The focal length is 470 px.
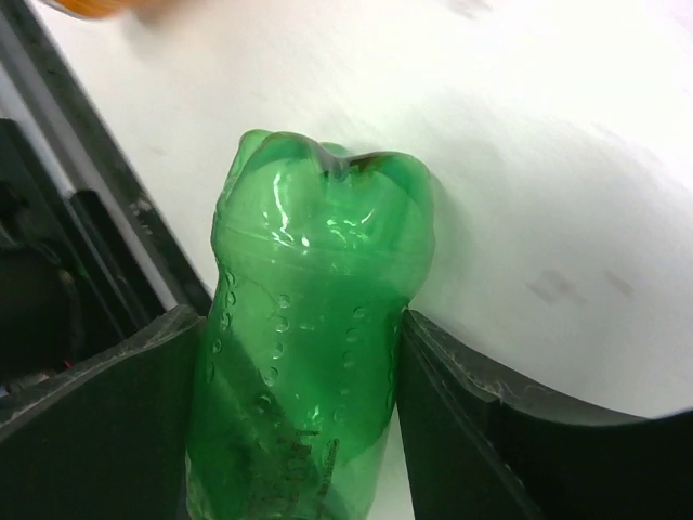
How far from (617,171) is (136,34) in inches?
7.13

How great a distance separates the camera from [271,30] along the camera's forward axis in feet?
0.523

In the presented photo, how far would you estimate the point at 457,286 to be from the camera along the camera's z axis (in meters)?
0.146

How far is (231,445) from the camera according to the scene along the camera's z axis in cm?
11.4

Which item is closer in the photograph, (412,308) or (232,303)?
(232,303)

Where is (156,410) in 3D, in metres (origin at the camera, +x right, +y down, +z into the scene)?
(-0.041, 0.033, 0.099)

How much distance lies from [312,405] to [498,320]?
0.206 feet

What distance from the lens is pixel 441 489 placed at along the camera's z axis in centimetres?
9.7

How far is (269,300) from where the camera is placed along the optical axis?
11.2 cm

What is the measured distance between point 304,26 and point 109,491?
14.3cm

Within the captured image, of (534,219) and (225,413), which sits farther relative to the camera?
(534,219)

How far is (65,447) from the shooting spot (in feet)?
0.199

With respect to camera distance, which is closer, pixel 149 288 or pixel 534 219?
pixel 534 219

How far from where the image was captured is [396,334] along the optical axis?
125 millimetres

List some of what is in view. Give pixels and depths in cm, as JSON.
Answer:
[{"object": "green bottle", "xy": [314, 282], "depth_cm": 11.0}]

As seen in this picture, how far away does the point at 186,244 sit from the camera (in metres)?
0.191

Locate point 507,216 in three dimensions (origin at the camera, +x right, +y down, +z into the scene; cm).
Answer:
(4.5, -1.2, 13.7)
